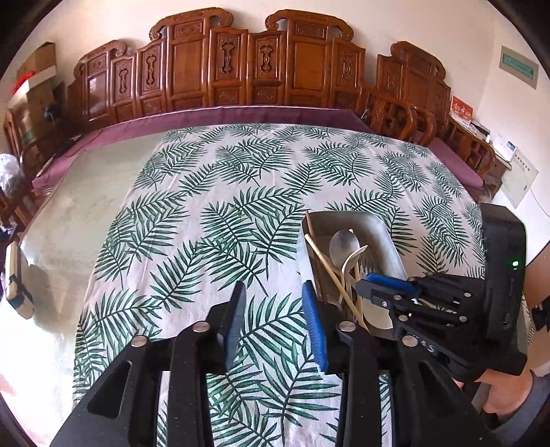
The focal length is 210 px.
Along the viewing direction, how far away is pixel (x=296, y=278), in cm? Tell me briefly.
Depth: 27.1 centimetres.
what is distance of pixel (x=422, y=294) to the camera
[cm] Tell me briefly.
Depth: 16.5 centimetres.
Which one's further back, pixel (x=100, y=204) or pixel (x=119, y=321)? Tell me briefly.
The more distant is pixel (x=100, y=204).
Pixel (x=202, y=231) or pixel (x=418, y=348): which one is farther away from the camera? Tell me briefly.
Pixel (x=202, y=231), by depth.
please estimate depth for pixel (x=123, y=127)
[cm] Tell me briefly.
It's 88.7 centimetres away.
